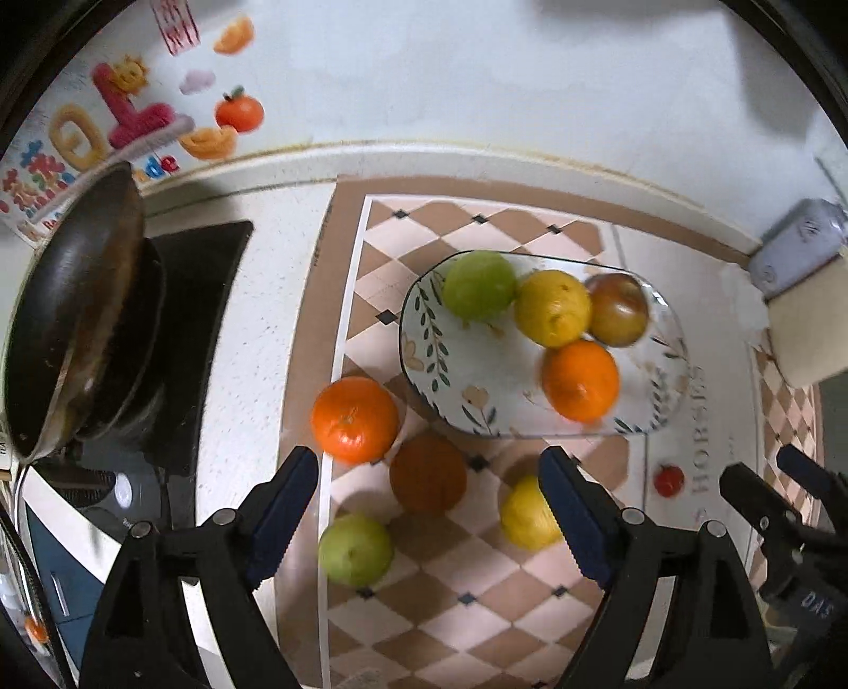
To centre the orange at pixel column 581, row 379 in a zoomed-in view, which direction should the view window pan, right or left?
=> Right.
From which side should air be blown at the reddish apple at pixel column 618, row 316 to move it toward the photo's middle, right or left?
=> Right.
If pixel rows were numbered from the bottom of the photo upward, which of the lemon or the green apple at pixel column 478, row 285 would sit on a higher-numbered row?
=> The green apple.
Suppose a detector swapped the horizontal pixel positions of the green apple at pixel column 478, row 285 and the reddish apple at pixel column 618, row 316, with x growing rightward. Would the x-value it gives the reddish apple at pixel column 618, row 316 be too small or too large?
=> Too small.
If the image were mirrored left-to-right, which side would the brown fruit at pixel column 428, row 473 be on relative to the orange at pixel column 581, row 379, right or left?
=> Right.
